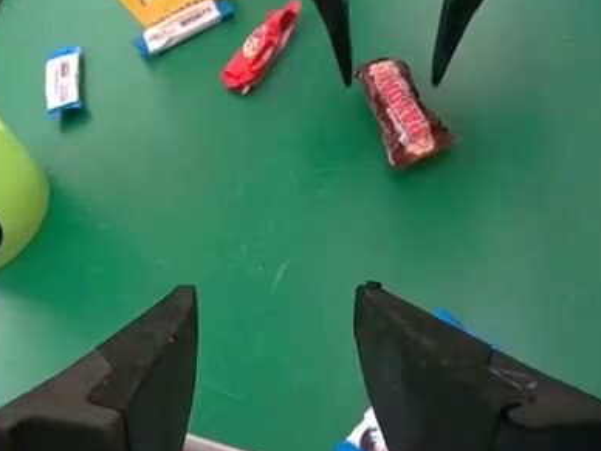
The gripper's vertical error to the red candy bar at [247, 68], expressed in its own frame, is 3cm up.
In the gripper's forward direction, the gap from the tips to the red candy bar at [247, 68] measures 31cm.
